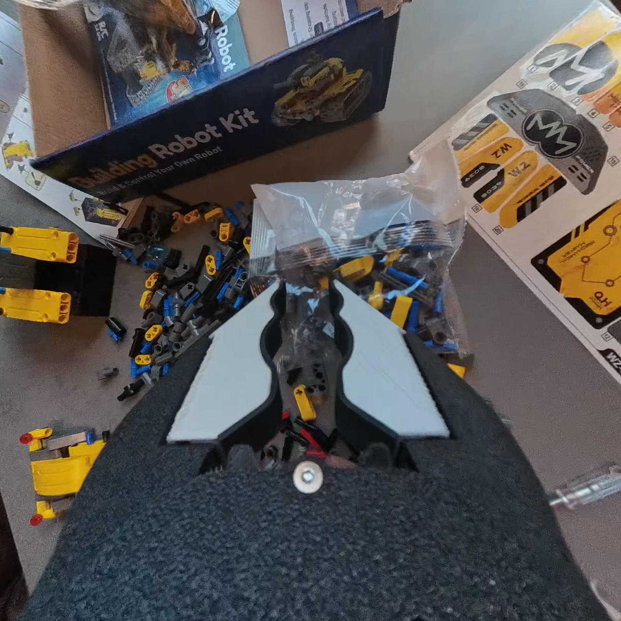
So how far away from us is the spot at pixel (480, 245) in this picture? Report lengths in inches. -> 6.3 inches.
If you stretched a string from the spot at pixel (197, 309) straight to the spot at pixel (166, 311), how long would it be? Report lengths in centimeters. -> 2.8 centimeters.
